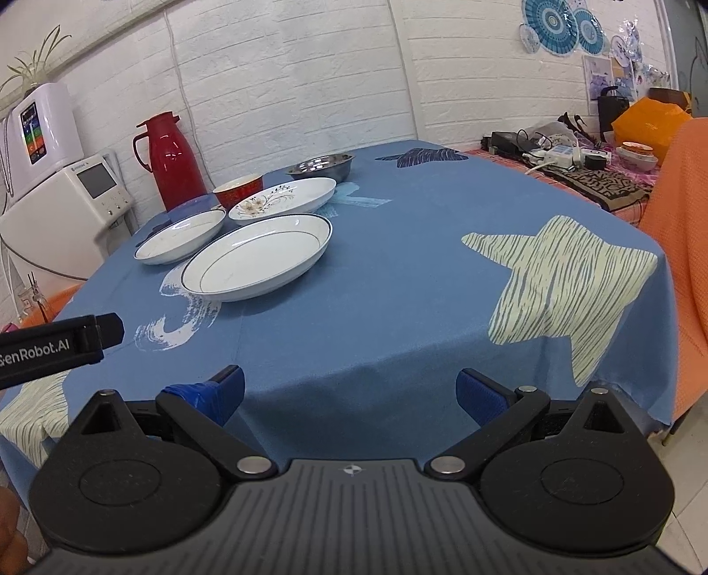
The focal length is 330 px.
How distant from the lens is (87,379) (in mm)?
255

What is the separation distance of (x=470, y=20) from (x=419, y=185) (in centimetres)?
84.5

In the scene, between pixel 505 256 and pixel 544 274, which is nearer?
pixel 544 274

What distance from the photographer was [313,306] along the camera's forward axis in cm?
28.8

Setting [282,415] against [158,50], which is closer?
[282,415]

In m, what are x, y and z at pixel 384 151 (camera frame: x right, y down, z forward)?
(0.084, -0.377, 0.852)

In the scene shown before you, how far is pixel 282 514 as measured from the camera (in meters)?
0.043

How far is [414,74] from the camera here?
882mm

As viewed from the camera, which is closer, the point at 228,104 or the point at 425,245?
the point at 425,245

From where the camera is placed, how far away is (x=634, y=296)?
23.0 cm

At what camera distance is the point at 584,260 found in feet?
0.821

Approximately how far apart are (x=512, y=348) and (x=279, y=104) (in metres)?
0.943

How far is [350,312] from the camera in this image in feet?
0.881

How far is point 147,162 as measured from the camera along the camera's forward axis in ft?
2.718

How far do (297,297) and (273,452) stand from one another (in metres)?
0.142

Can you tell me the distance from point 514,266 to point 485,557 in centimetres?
27.8

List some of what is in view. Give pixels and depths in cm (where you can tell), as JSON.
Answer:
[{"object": "red bowl", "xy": [238, 190], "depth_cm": 58.1}, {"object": "smaller rimmed plate", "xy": [181, 236]}, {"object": "large blue-rimmed plate", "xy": [259, 262], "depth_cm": 37.1}, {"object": "red thermos", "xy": [170, 161], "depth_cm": 78.1}, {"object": "steel bowl", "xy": [320, 165]}, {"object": "flower-patterned plate", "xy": [282, 200], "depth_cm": 57.3}]

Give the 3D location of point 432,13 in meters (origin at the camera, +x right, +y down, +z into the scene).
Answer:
(0.256, -0.897, 0.773)
